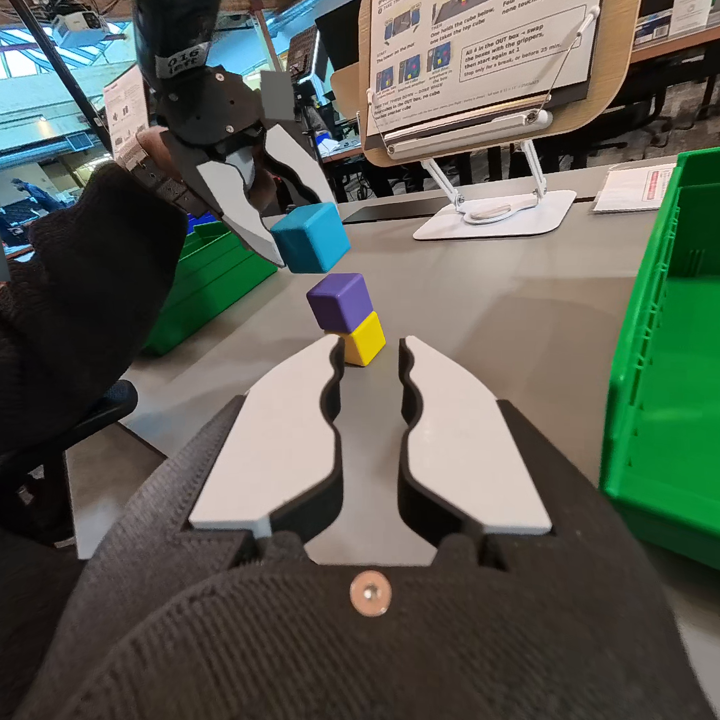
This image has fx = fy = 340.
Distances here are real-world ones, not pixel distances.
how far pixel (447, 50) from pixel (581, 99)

About 177 millimeters.

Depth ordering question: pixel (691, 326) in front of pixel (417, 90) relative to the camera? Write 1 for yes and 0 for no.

1

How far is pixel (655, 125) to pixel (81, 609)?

About 4344 millimeters.

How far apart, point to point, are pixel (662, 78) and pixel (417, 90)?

About 1502 millimeters.

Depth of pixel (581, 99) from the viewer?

About 337 millimeters.

